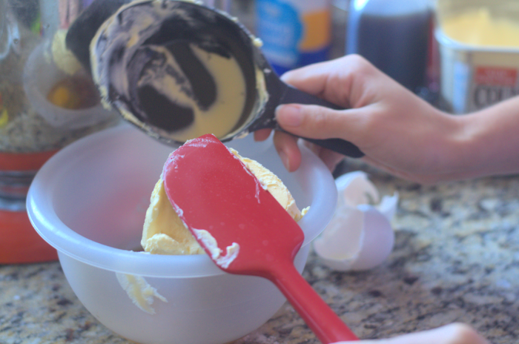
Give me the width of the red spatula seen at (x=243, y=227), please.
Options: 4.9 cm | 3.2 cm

4.9 cm

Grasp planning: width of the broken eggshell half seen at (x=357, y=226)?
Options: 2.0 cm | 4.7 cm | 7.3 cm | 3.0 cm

4.7 cm

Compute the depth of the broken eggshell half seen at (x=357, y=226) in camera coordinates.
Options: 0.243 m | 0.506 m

0.506 m

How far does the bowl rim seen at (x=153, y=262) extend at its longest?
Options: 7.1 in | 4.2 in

7.1 in

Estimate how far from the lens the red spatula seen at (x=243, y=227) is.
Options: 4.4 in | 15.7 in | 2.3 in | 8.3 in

15.7 in

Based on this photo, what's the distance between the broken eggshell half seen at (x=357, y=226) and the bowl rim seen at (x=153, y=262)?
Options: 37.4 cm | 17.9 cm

17.9 cm

